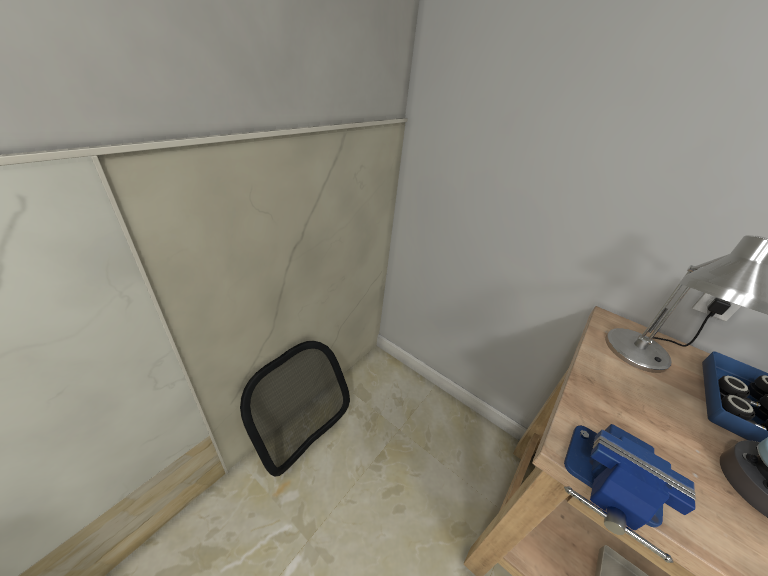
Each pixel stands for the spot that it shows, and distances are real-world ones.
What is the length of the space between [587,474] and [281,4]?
4.081ft

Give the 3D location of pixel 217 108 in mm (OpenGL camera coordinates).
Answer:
(-392, 423, -744)

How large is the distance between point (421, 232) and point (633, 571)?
142.4 centimetres

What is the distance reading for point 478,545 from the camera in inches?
42.72

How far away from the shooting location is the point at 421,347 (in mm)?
1827

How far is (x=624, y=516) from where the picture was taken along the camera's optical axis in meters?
0.536

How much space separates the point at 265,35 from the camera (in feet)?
2.484

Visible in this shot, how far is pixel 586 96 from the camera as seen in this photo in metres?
0.922

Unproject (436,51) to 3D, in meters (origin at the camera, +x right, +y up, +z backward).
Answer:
(0.187, 0.841, -1.123)

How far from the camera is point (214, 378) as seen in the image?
1092 mm

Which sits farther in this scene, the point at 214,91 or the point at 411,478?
the point at 411,478

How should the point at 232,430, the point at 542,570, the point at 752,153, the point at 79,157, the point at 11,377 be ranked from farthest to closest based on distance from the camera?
1. the point at 232,430
2. the point at 542,570
3. the point at 752,153
4. the point at 11,377
5. the point at 79,157

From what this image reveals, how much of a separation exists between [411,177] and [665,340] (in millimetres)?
1093

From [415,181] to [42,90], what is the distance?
1.130m

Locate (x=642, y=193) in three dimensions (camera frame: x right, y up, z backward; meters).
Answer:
(0.765, 0.280, -0.935)

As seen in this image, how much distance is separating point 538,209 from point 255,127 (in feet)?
3.120

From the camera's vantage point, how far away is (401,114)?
127.5cm

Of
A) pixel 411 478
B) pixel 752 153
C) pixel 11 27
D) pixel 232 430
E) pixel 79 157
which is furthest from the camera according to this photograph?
pixel 411 478

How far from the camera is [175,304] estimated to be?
86.6 centimetres

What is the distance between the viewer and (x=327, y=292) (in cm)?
139.3

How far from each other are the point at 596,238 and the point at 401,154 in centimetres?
82.7

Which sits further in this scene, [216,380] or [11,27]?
[216,380]

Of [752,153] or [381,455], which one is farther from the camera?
[381,455]
